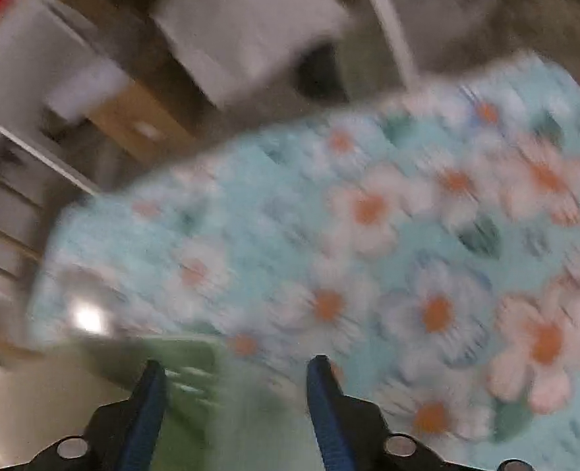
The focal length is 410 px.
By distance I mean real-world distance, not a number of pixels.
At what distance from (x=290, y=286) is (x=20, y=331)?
1.40m

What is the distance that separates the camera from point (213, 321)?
0.27 m

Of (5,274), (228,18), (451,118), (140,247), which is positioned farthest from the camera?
(5,274)

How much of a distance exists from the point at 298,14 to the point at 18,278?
1.43 m

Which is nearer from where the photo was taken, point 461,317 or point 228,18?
point 461,317

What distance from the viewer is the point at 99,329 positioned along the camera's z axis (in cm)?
31.5

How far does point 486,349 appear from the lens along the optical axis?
0.18m

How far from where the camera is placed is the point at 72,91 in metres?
0.98

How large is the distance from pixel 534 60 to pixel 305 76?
3.055 ft

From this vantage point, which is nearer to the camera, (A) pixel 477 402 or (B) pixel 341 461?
(B) pixel 341 461

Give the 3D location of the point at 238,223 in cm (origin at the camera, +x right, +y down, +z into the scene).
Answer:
(-3.8, -0.9, 30.1)

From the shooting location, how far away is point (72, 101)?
1010 millimetres

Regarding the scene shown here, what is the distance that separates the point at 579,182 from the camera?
0.20m

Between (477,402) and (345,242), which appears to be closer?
(477,402)

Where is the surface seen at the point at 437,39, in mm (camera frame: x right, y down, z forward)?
(320, -414, 747)

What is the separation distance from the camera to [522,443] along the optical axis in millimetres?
153

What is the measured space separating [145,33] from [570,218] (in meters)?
1.23

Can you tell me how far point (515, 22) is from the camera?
2.982ft

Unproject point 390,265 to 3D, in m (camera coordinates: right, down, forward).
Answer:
(0.059, 0.016, 0.232)

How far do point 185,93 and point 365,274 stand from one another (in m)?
1.14

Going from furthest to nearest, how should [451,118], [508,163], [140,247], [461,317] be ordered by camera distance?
[140,247], [451,118], [508,163], [461,317]

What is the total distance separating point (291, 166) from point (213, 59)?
37.31 inches

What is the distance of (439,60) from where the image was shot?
784mm
